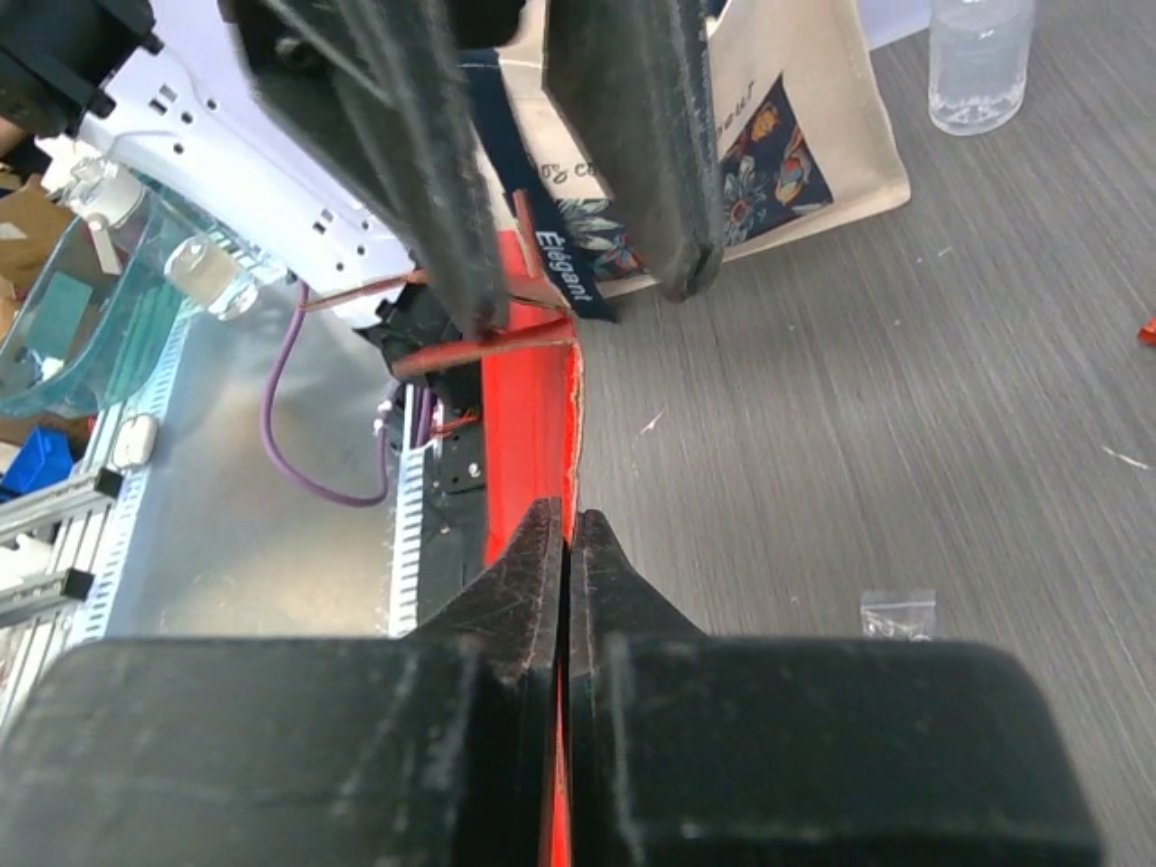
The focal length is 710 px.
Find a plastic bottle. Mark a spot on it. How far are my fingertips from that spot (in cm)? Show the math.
Where the fingertips would meet: at (567, 518), depth ≈ 14.9 cm
Plastic bottle: at (981, 37), depth ≈ 47.1 cm
Forward = object depth − fingertip depth = 47.1 − 14.9 = 32.2 cm
Right of the fingertips ≈ 27.3 cm
Down from the fingertips ≈ -28.4 cm
Total distance = √(forward² + right² + down²) = √(32.2² + 27.3² + (-28.4)²) = 50.9 cm
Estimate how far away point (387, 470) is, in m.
0.626
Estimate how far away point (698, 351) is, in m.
0.550
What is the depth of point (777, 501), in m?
0.470
